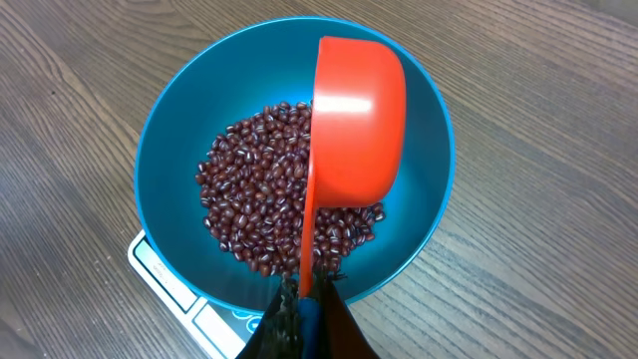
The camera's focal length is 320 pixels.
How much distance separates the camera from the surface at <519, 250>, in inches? 9.2 in.
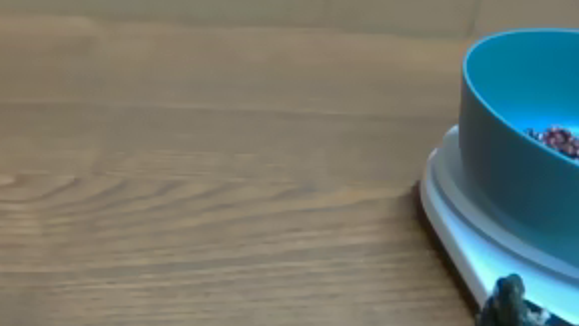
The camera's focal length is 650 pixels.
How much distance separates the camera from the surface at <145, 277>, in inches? 13.0 in.
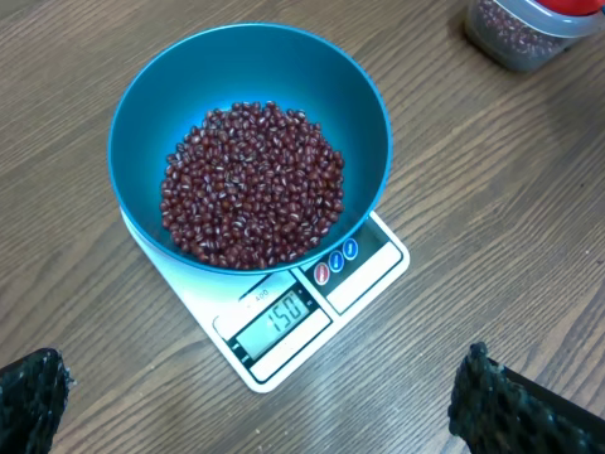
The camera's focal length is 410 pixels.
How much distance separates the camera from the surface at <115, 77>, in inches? 14.5 in.
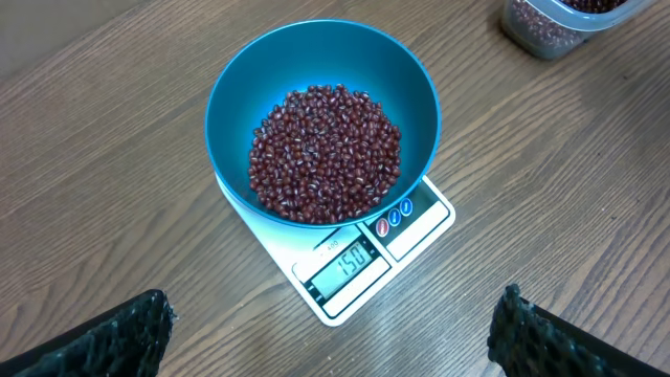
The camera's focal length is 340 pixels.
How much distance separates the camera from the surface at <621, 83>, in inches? 14.2 in.
